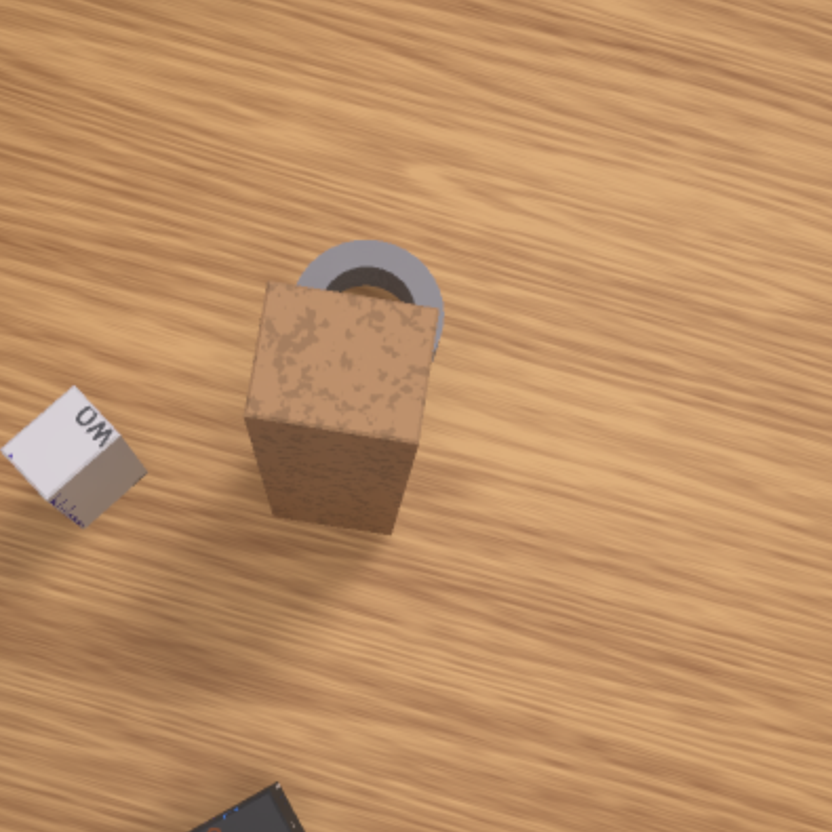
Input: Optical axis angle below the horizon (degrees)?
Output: 76 degrees.
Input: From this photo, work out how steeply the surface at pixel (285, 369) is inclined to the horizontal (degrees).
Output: 0 degrees.
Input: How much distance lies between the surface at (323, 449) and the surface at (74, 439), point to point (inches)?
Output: 4 inches.
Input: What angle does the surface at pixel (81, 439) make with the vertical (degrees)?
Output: 90 degrees.
